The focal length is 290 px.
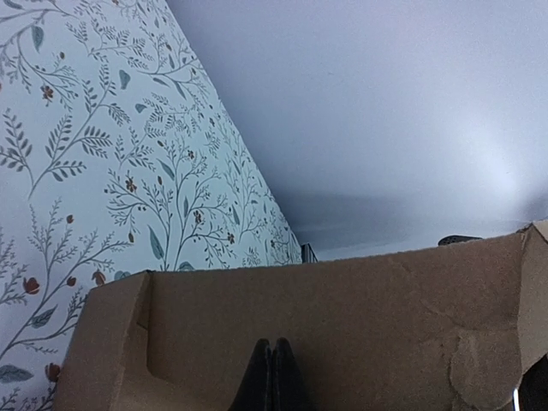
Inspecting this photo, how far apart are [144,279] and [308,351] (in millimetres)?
99

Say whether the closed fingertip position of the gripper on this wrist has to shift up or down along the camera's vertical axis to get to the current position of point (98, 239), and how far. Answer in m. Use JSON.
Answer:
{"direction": "up", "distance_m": 0.024}

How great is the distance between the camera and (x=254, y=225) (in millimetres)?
497

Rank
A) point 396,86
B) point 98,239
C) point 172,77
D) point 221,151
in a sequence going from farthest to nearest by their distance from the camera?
point 396,86, point 221,151, point 172,77, point 98,239

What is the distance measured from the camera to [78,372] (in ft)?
0.383

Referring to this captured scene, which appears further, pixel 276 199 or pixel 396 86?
pixel 276 199

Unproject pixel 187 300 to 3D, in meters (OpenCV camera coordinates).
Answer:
(-0.040, 0.048, 0.132)

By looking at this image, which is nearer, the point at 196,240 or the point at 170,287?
the point at 170,287

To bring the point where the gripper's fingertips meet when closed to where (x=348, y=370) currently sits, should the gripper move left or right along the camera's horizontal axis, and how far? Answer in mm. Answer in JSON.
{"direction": "right", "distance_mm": 26}

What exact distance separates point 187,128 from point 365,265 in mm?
349

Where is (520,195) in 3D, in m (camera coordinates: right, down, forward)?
(0.747, -0.017, 0.656)

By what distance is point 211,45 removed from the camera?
22.07 inches

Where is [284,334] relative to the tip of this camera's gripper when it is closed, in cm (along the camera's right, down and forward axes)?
(0.5, -0.3, 0.9)

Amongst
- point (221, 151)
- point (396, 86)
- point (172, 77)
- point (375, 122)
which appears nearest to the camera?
point (172, 77)

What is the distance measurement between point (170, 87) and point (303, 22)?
32.7 centimetres

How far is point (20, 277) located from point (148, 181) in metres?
0.166

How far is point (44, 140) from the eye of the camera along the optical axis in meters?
0.166

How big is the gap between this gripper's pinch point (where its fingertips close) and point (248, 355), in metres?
0.016

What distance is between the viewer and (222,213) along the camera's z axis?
15.80 inches

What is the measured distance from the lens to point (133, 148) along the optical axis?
266 millimetres

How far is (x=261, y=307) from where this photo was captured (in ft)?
0.368

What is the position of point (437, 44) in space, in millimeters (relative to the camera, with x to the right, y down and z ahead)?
(366, -345, 506)

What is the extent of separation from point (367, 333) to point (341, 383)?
0.019 meters

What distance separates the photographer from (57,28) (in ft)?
0.632

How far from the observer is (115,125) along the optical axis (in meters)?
0.249

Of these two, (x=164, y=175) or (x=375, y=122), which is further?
(x=375, y=122)

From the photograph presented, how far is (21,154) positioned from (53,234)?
0.059 m
